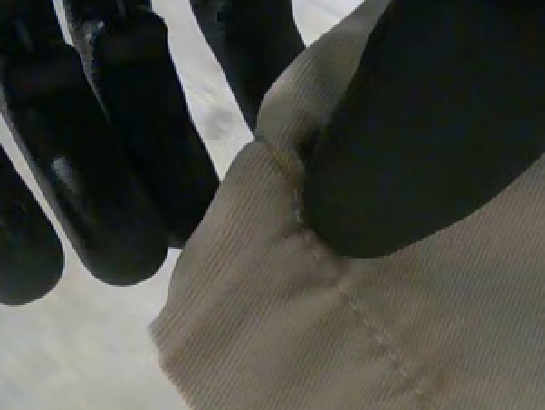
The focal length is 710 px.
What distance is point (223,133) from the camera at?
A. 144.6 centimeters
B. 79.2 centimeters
B
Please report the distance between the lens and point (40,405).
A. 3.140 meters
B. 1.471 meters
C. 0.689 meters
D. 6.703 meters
C
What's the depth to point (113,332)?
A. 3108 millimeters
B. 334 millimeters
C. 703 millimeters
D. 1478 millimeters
C
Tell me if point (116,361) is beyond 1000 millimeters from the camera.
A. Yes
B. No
B
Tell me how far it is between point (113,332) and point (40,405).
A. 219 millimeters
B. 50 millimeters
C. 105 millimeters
C
